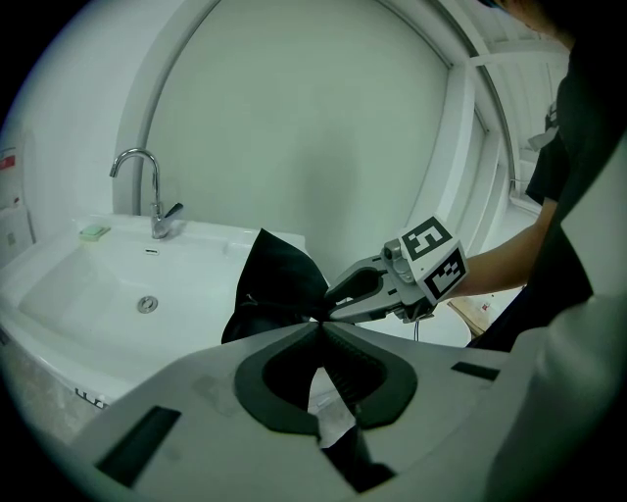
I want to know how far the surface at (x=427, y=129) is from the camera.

27.2 inches.

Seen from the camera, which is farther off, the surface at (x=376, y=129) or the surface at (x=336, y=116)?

The surface at (x=376, y=129).

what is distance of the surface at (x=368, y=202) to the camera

31.6 inches.

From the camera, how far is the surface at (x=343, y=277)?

9.3 inches.

